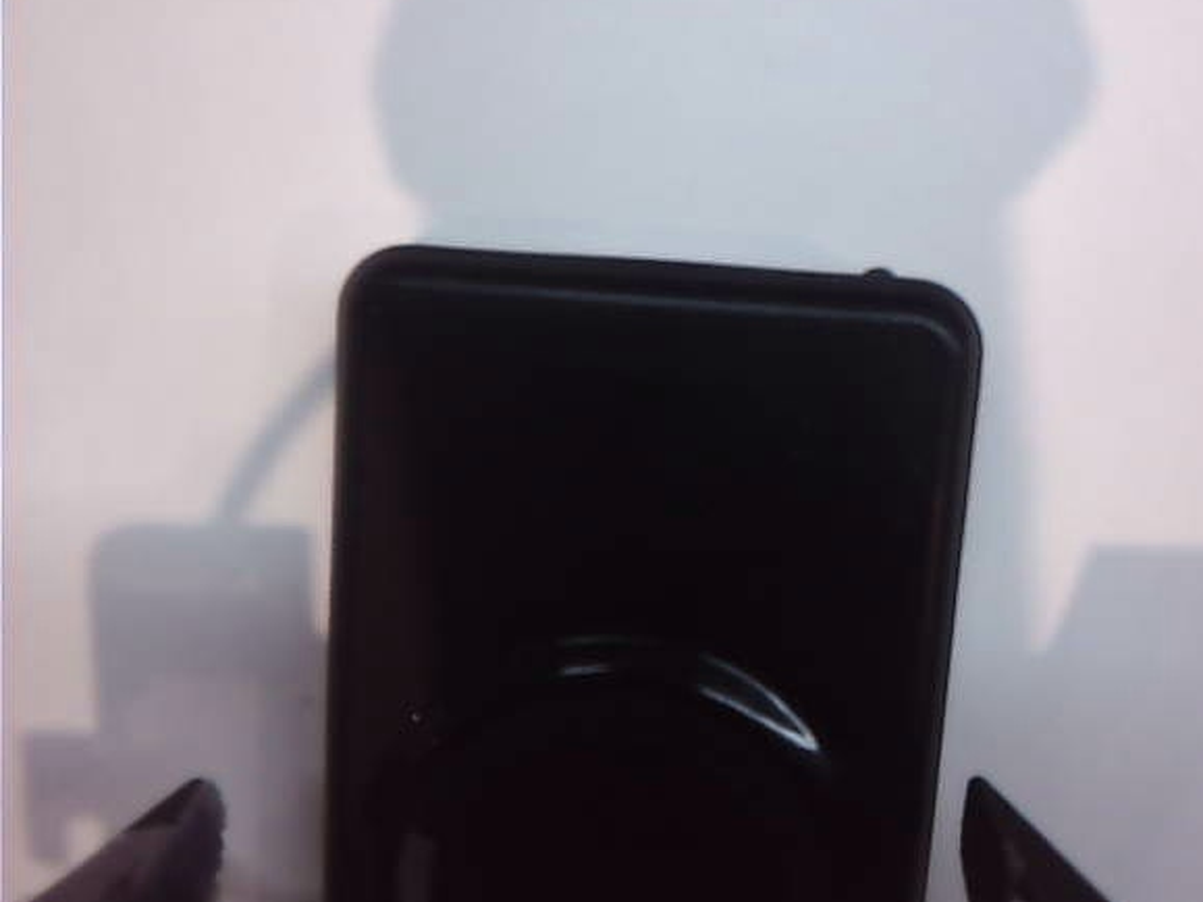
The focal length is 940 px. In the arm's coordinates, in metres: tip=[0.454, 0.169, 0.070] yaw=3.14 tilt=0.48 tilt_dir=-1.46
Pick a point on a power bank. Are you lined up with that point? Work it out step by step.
Power bank: pixel (655, 601)
Where the gripper would land: (588, 799)
Offset right in the picture ≈ 0.006 m
Offset up in the picture ≈ 0.019 m
Picture right, in the arm's axes = (cos(yaw), sin(yaw)) = (cos(3.14), sin(3.14)) = (-1.000, 0.002)
Picture up, in the arm's axes = (-sin(yaw), cos(yaw)) = (-0.002, -1.000)
Move = offset right * picture right + offset up * picture up = 0.006 * (-1.000, 0.002) + 0.019 * (-0.002, -1.000) = (-0.006, -0.019) m
New position = tip + move = (0.454, 0.169) + (-0.006, -0.019) = (0.448, 0.150) m
Distance to move = sqrt((-0.006)^2 + (-0.019)^2) = 0.01992 m
Lined up (within 0.02 m)? 0.01992 < 0.02, so yes
